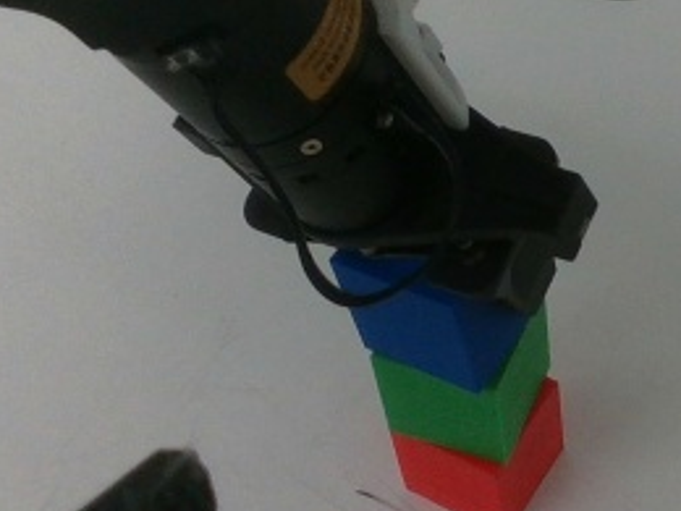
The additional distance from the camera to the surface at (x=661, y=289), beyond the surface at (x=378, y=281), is 18.1 cm.
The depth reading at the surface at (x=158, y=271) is 61.8 cm.
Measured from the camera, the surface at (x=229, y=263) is 61.2 cm away.
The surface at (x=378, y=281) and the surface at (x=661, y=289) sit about 22.9 cm from each other.
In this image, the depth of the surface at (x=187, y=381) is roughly 56.7 cm.
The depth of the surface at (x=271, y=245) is 61.5 cm.
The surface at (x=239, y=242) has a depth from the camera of 62.1 cm.
